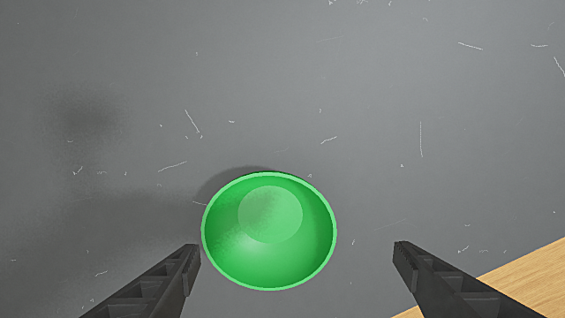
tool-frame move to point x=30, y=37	left 214 millimeters; up 114 millimeters; forward 141 millimeters
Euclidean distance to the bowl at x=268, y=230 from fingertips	158 millimeters
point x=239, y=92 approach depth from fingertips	141 millimeters
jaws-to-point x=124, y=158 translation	left 152 millimeters; up 9 millimeters; forward 145 millimeters
